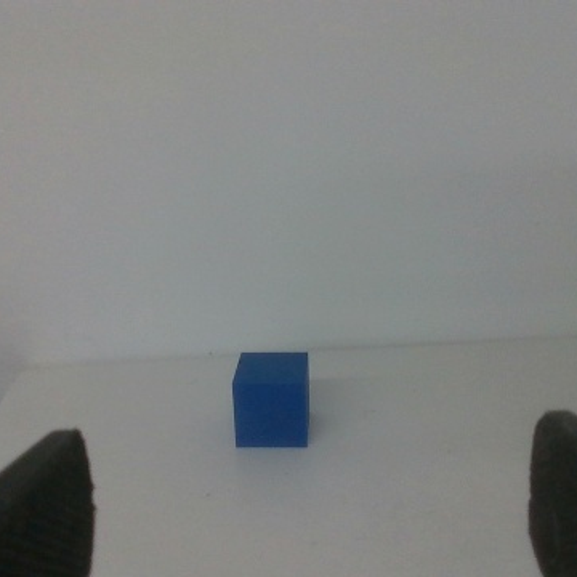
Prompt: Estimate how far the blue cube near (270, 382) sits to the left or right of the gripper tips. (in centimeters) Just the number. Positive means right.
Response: -1.9

